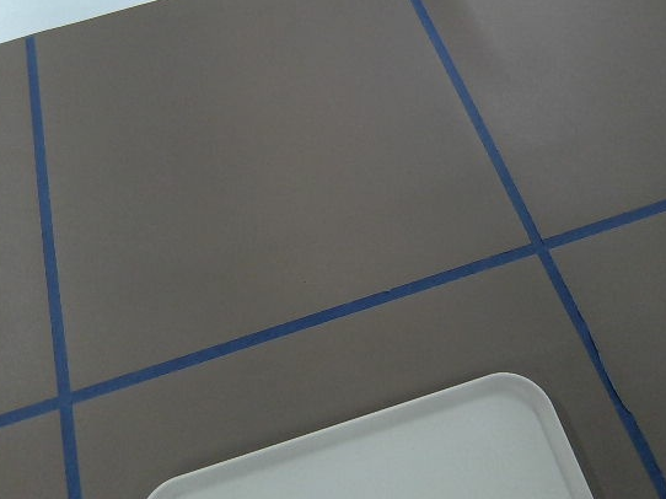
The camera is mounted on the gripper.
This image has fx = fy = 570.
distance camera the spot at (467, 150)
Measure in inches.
20.2in
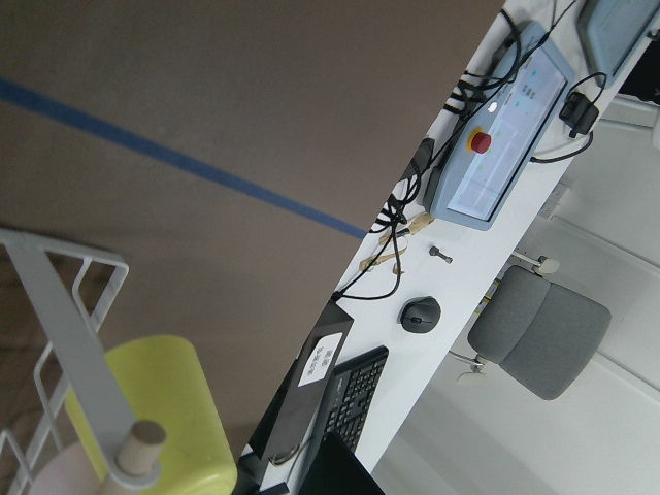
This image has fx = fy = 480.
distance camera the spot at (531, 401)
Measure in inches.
85.7in
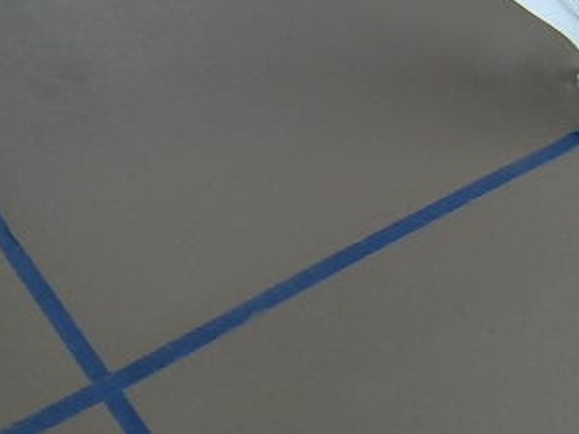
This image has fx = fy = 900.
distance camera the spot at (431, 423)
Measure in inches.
16.7in
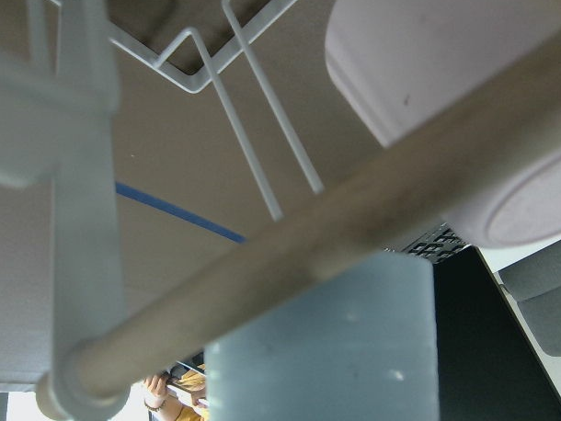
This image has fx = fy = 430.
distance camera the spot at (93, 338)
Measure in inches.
3.9in
